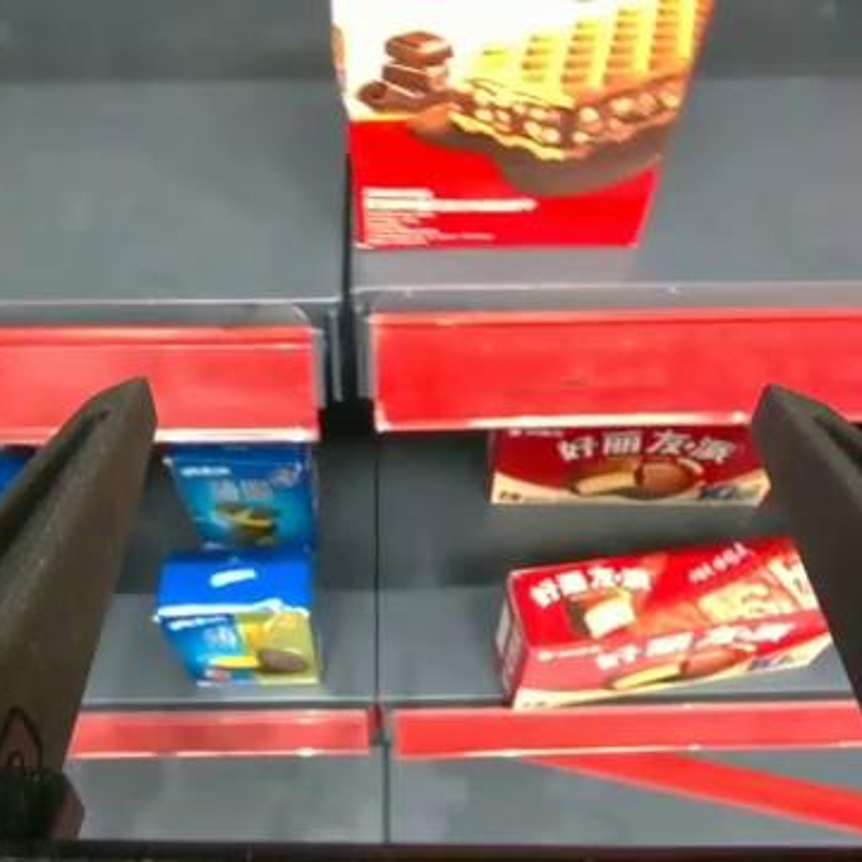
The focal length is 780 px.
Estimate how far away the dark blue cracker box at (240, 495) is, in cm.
54.2
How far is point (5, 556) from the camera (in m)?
0.087
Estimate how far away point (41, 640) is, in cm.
8.3
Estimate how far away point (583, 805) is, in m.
0.835
